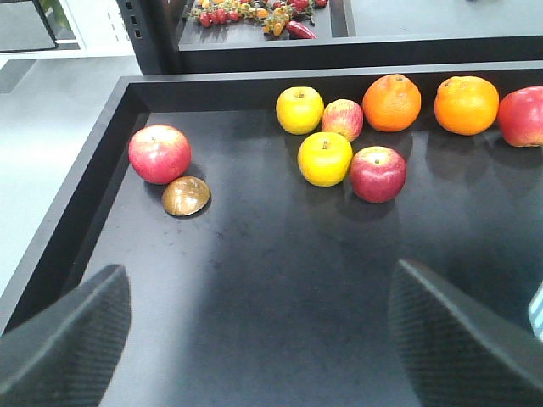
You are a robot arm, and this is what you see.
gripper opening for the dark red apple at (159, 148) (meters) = 0.09
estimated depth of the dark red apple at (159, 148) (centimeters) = 62
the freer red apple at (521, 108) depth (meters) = 0.62
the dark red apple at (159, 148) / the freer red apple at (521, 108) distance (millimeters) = 536
